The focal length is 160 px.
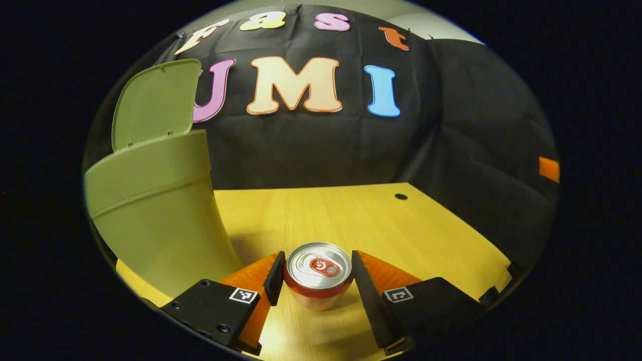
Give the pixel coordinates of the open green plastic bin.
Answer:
(150,211)

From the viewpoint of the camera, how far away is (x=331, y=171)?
66.1 cm

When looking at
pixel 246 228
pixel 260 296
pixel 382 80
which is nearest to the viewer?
pixel 260 296

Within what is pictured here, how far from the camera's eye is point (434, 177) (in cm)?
69.8

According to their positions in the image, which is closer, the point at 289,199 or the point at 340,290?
the point at 340,290

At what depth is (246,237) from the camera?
349 mm

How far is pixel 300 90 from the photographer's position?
48.6 cm

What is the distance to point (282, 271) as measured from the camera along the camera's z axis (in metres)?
0.118

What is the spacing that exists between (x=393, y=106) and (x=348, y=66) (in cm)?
26.5

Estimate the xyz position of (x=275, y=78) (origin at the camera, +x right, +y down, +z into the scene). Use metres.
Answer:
(-0.164, -0.434, 0.448)

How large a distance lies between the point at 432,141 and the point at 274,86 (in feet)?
2.528

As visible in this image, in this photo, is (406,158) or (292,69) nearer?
(292,69)

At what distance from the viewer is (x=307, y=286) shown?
99 mm

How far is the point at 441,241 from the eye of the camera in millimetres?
319

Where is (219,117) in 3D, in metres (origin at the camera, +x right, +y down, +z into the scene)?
(-0.386, -0.288, 0.473)

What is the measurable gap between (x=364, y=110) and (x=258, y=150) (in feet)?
1.471

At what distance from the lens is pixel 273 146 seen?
57.1 centimetres

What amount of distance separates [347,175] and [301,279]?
606 millimetres
